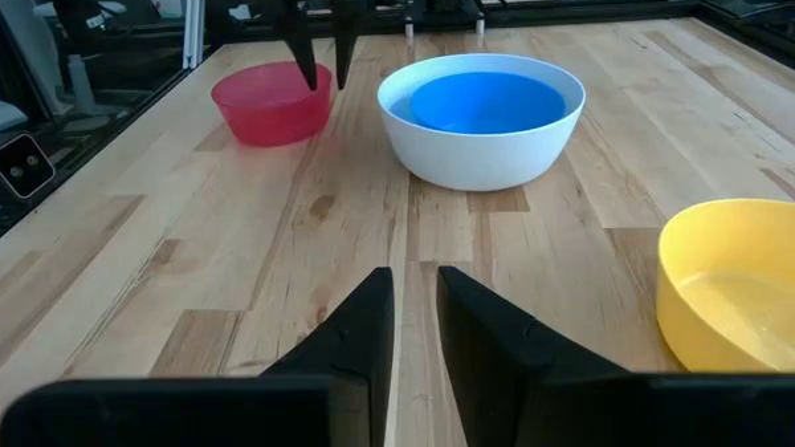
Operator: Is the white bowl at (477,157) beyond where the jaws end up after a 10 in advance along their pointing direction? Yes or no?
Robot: no
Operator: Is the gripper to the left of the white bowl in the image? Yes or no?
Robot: yes
